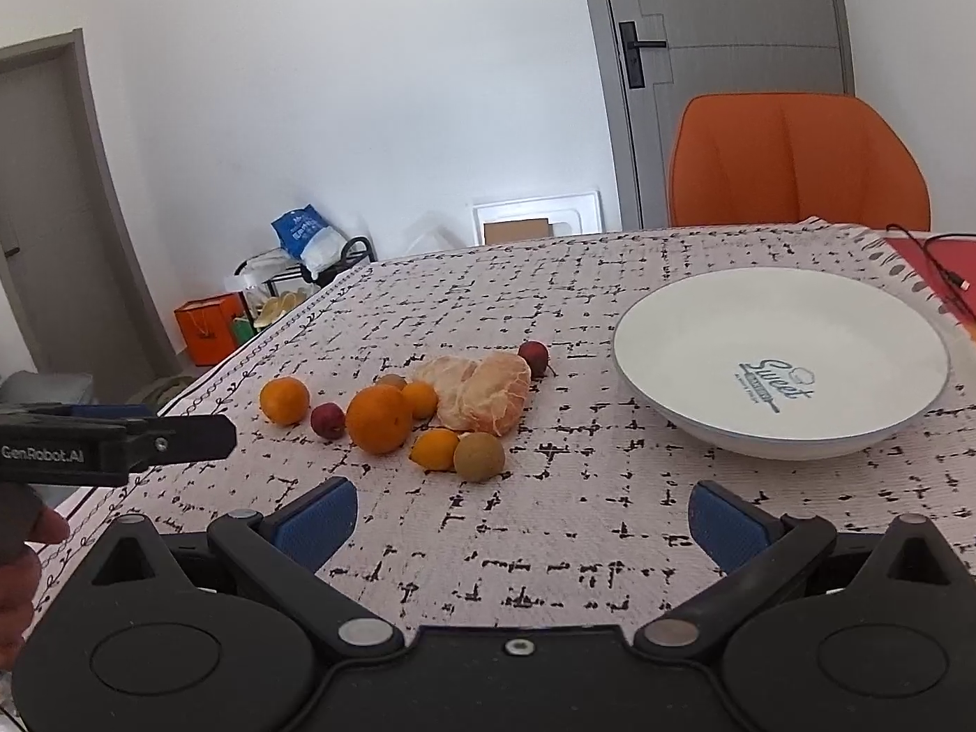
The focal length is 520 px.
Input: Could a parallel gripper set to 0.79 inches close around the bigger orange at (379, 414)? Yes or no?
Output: No.
